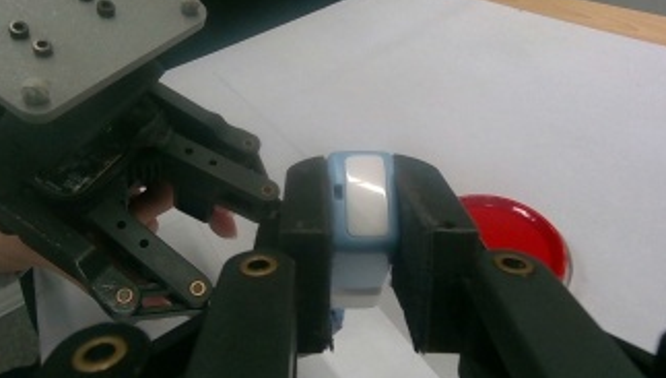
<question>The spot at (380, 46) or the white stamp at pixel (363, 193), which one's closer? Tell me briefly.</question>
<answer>The white stamp at pixel (363, 193) sits closer.</answer>
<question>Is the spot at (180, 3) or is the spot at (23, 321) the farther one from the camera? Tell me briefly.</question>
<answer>the spot at (23, 321)</answer>
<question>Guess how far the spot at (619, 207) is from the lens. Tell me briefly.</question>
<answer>Approximately 25.7 cm.</answer>
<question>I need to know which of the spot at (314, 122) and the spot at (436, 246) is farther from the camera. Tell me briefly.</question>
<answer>I think the spot at (314, 122).</answer>
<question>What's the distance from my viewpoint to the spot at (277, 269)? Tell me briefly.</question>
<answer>I'd say 6.8 cm.</answer>
